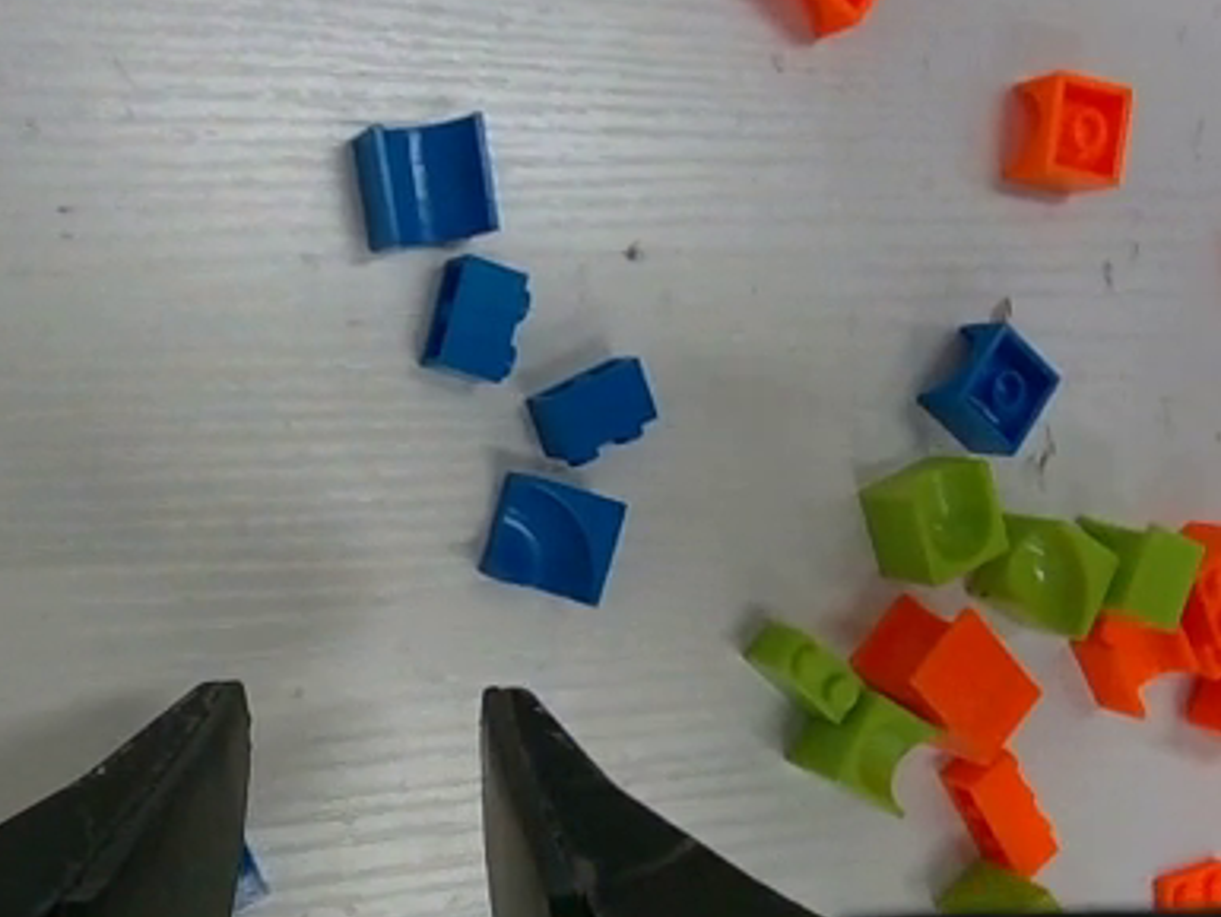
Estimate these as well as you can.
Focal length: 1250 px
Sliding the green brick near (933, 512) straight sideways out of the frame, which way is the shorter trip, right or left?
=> Right
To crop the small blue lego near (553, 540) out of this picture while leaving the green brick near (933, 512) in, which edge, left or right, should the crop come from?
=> Left
